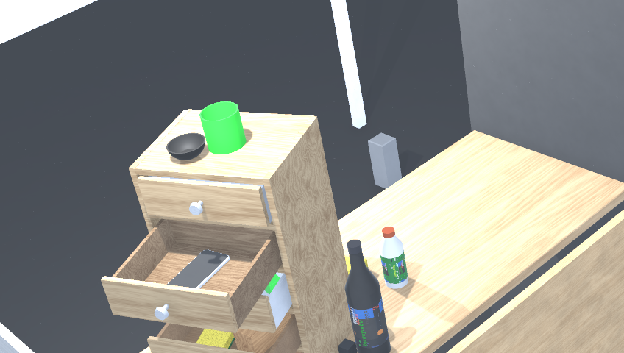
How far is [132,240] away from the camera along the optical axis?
443.6 centimetres

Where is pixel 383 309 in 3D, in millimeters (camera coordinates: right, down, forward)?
(156, 292, 2304)

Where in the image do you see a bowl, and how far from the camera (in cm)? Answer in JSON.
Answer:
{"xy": [186, 145], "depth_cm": 216.4}

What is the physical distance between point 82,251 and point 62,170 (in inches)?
30.08

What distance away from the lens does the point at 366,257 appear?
2.678 m

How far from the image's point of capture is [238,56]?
581.8 cm

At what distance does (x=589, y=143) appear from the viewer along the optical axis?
2.783m

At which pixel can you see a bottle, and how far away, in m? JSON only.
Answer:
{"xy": [366, 304], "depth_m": 2.262}

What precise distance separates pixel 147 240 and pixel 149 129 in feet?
10.353

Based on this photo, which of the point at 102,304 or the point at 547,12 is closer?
the point at 547,12

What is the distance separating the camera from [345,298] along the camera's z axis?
2402 millimetres

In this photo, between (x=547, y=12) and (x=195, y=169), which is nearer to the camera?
(x=195, y=169)

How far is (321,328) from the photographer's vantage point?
2.291 metres

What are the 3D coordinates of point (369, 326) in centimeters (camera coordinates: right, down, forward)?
(12.6, 32.9, 229.5)

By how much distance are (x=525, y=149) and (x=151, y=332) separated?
164.5cm

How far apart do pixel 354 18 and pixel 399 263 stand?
143.57 inches

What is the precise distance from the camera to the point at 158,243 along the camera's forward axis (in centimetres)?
220.9

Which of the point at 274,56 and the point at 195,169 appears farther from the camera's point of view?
the point at 274,56

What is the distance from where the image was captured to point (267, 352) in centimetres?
224.4
